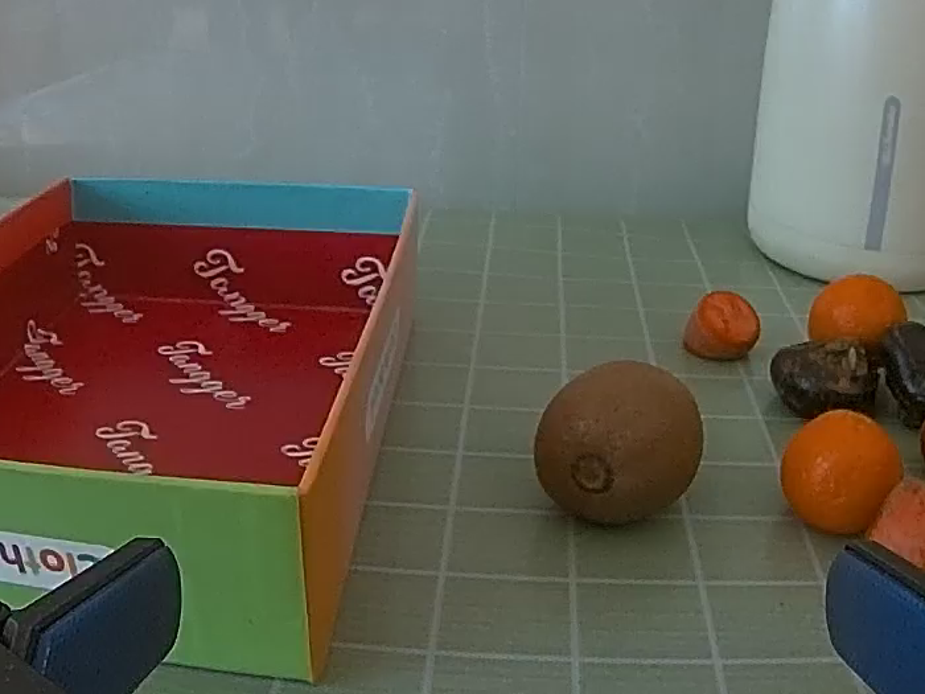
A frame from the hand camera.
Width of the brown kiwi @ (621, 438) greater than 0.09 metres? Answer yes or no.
No.
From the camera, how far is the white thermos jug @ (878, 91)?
Approximately 44.6 centimetres.
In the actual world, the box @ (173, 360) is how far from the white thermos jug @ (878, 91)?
Approximately 34.3 centimetres.
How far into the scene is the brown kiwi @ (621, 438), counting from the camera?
Approximately 28.0 centimetres.
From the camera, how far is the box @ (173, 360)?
Approximately 38.1 centimetres.
